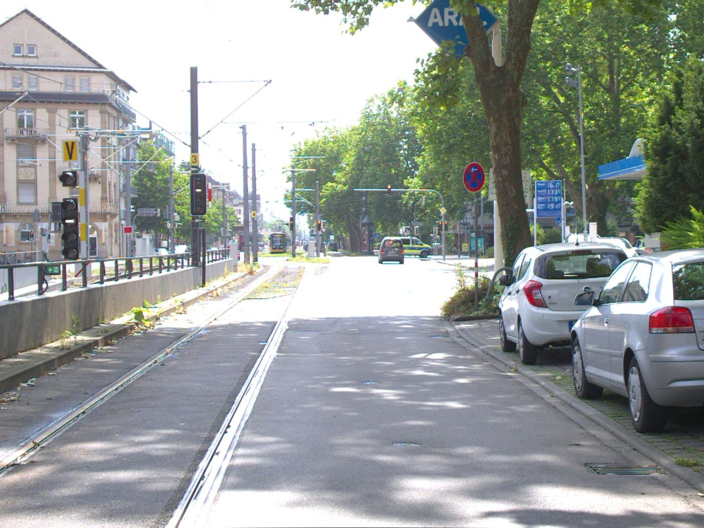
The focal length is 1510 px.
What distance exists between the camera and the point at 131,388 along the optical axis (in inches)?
636

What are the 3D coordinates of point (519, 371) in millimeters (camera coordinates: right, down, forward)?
(1998, 1273, 17940)

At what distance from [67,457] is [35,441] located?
95cm

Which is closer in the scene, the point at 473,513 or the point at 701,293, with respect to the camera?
the point at 473,513

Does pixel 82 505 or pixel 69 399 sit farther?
pixel 69 399

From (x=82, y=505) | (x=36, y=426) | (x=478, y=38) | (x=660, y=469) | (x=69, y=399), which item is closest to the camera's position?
(x=82, y=505)

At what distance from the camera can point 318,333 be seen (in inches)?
1001

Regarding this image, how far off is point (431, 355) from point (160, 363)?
3.66 metres

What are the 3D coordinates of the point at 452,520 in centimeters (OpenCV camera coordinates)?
(56, 140, 832)

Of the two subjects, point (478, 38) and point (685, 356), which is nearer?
point (685, 356)

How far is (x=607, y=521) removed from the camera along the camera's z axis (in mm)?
8275

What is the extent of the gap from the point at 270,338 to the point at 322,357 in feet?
13.3

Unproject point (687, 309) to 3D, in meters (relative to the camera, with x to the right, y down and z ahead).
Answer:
(2.55, 0.34, 11.46)

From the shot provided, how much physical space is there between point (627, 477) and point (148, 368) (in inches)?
376

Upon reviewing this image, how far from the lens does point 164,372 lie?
17.8 meters

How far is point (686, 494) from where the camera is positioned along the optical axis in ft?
30.5

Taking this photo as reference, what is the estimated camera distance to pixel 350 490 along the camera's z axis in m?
9.23

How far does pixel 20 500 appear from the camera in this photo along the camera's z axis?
9.07 meters

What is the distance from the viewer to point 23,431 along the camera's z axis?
40.2 feet

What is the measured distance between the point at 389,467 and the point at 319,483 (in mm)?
799

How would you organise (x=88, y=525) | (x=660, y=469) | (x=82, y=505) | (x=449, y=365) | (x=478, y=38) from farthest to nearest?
1. (x=478, y=38)
2. (x=449, y=365)
3. (x=660, y=469)
4. (x=82, y=505)
5. (x=88, y=525)

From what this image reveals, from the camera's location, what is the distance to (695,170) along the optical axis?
41.2m

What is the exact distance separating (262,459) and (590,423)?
3.55 metres
